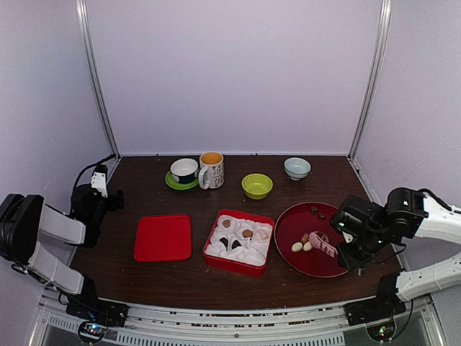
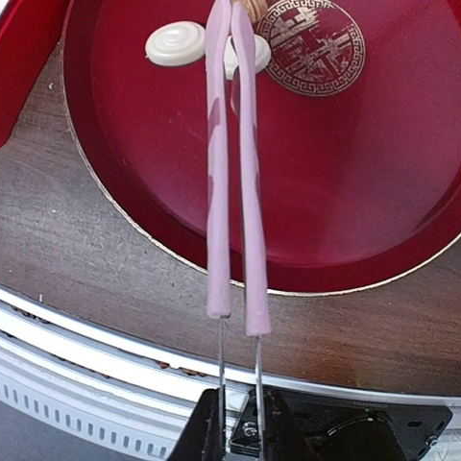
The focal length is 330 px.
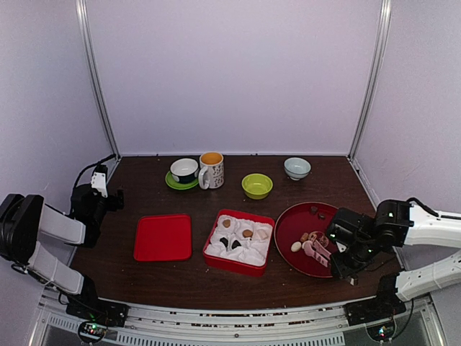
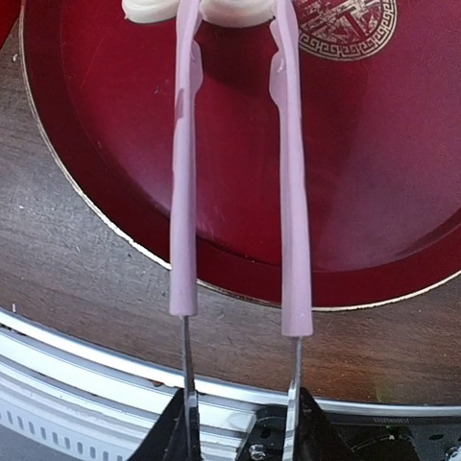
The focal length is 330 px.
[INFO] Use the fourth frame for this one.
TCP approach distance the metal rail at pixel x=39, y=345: 7.0 centimetres
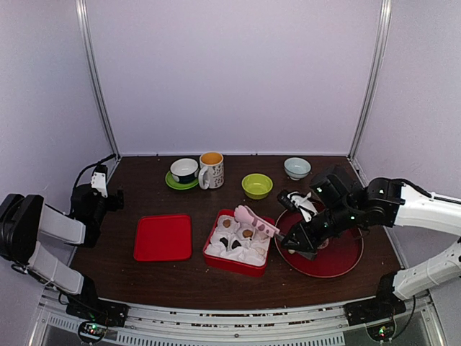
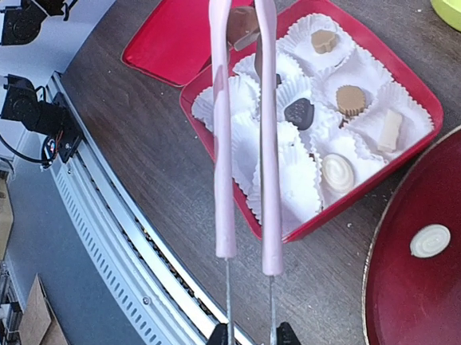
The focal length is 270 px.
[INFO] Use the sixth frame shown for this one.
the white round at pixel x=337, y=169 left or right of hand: right
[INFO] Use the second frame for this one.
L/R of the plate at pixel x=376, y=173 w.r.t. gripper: right
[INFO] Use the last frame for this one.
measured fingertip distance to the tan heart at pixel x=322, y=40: 27.5 centimetres
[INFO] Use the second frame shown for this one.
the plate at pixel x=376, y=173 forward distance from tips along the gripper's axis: 12.7 centimetres
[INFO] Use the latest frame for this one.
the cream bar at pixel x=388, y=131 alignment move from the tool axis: right: 12.1 centimetres, then up: 4.8 centimetres
